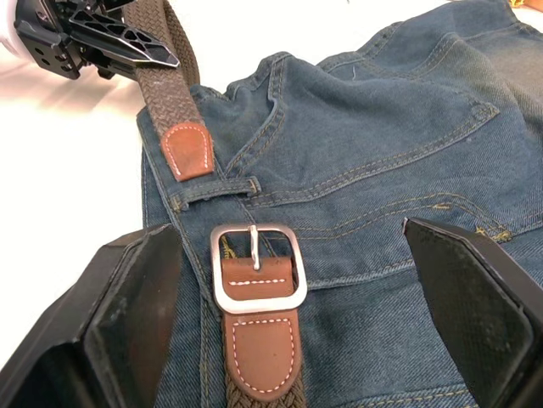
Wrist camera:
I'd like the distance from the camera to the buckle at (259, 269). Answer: 139 millimeters, roughly.
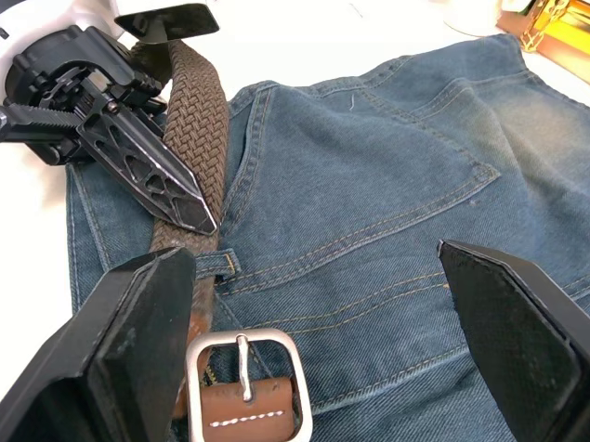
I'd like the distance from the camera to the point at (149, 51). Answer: 189 millimeters, roughly.
